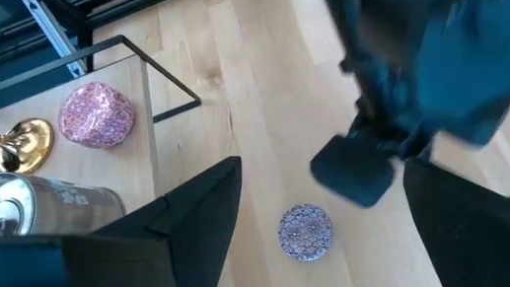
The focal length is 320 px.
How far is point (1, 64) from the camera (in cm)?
62.2
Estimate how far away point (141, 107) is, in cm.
34.1
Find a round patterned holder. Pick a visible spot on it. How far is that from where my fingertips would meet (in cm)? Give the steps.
Where the fingertips would meet: at (327, 171), depth ≈ 10.9 cm
Round patterned holder: at (305, 231), depth ≈ 36.6 cm
Ahead = object depth - fingertip depth = 36.6 - 10.9 = 25.7 cm
Right of the fingertips ≈ -0.1 cm
Down from the fingertips ≈ 11.3 cm
Straight-line distance = sqrt(ahead^2 + right^2 + down^2) = sqrt(25.7^2 + (-0.1)^2 + 11.3^2) = 28.1 cm
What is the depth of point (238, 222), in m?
0.423
